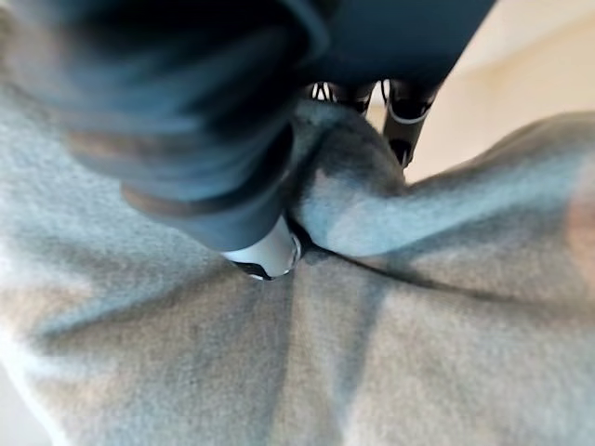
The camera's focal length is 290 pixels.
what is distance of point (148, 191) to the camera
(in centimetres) Approx. 6.6 centimetres.
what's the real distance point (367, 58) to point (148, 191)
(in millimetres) Approx. 65 millimetres.
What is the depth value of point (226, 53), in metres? Approx. 0.049 metres.
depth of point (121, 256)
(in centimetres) Approx. 8.5 centimetres.
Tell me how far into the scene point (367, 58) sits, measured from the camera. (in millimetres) Approx. 77 millimetres.
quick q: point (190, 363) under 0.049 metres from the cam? No.
